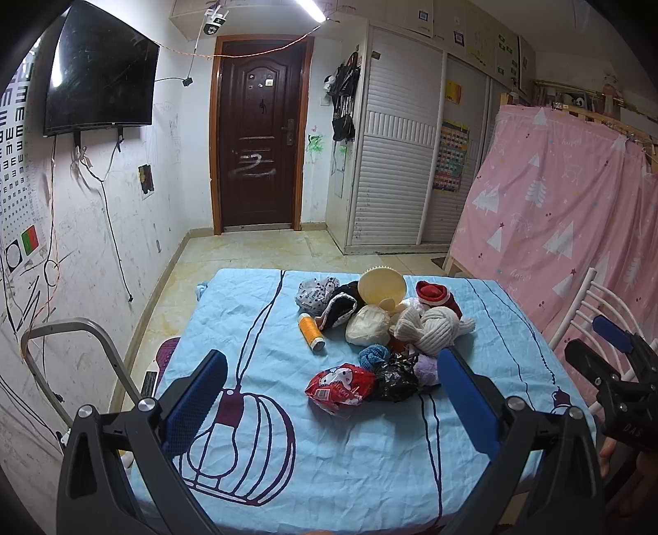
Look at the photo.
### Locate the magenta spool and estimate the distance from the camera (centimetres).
No magenta spool visible

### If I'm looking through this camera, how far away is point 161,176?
148.3 centimetres

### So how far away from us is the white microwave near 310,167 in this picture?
Not in the image

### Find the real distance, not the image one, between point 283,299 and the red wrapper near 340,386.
19.3 centimetres

